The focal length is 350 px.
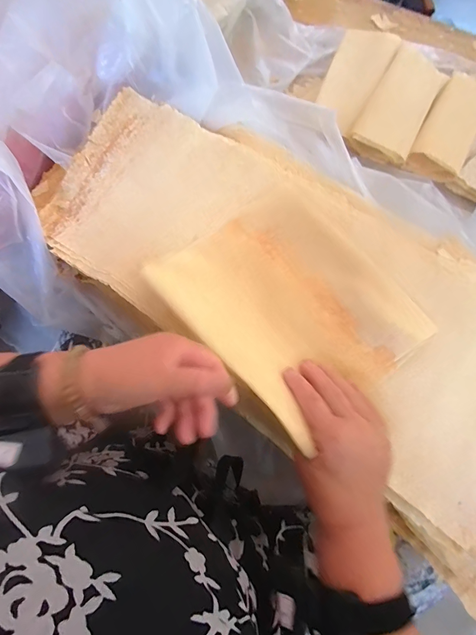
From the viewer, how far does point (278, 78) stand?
0.707m

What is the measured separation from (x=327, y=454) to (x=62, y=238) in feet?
1.488

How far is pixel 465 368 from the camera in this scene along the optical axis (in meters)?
0.381

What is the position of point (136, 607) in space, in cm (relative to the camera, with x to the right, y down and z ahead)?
(-5.9, 16.9, 20.1)

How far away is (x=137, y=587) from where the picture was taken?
8.41 inches

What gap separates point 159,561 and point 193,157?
47.9cm

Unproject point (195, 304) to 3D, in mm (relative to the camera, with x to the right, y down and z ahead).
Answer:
(-48, -15, 388)

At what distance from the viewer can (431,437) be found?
0.364 meters

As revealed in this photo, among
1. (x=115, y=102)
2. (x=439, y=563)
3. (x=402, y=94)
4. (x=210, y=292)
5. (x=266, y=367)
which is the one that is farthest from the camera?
(x=402, y=94)

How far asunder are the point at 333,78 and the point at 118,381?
2.294ft

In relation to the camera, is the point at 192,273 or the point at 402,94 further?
the point at 402,94

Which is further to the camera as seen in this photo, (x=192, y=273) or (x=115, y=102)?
(x=115, y=102)

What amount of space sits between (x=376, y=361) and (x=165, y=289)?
0.815 feet

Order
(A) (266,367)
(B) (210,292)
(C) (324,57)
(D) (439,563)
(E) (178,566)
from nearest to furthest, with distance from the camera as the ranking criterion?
(E) (178,566), (A) (266,367), (B) (210,292), (D) (439,563), (C) (324,57)

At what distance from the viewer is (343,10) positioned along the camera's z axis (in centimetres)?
82.5

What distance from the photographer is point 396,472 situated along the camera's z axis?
1.171 feet

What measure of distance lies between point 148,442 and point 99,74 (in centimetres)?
57.0

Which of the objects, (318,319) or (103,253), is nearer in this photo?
(318,319)

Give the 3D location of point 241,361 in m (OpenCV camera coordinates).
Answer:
(0.003, 0.046, 0.359)

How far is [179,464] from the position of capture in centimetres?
42.8

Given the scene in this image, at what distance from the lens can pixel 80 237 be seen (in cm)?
49.2

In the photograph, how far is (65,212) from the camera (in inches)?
20.49

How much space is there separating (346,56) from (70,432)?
82.6 cm
